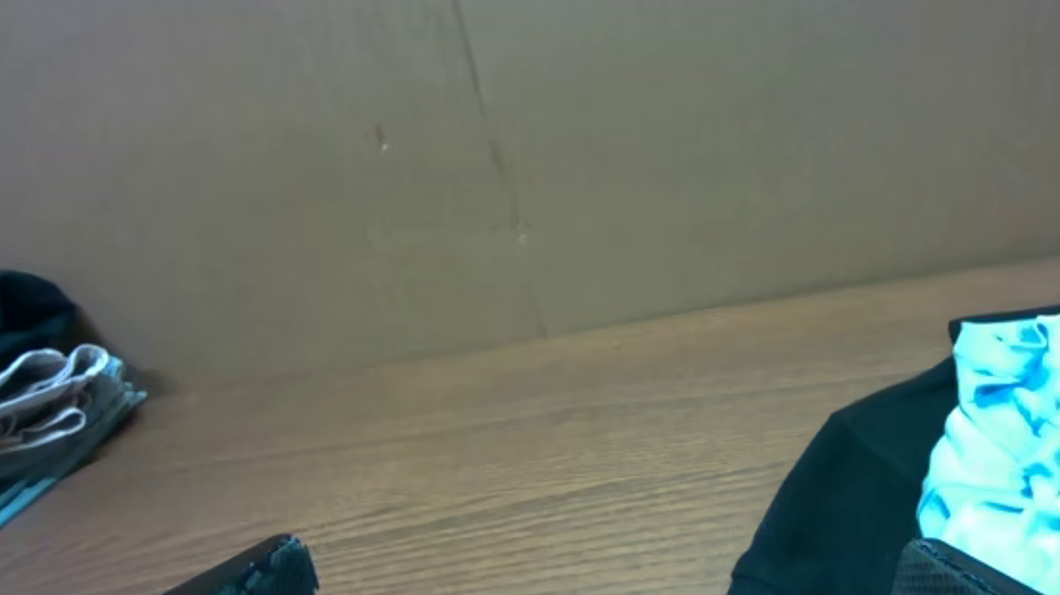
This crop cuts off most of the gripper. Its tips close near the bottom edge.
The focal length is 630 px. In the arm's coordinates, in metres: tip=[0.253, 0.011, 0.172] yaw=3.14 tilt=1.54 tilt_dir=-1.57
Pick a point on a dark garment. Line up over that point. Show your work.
Dark garment: at (815, 567)
Going straight down, the gripper lands: below the image
Gap right in the image ~ 0.070 m
Gap up in the image ~ 0.153 m
Image right, in the arm's axes = (cos(yaw), sin(yaw)) = (cos(3.14), sin(3.14)) = (-1.000, 0.002)
Image up, in the arm's axes = (-sin(yaw), cos(yaw)) = (-0.002, -1.000)
Move = gap right * image right + gap up * image up = 0.070 * (-1.000, 0.002) + 0.153 * (-0.002, -1.000) = (-0.070, -0.153) m
Target = tip + move = (0.253, 0.011) + (-0.070, -0.153) = (0.183, -0.142) m
Distance to move = sqrt((-0.070)**2 + (-0.153)**2) = 0.168 m
Lined up before moving (within 0.02 m)? 0.168 >= 0.02, so no
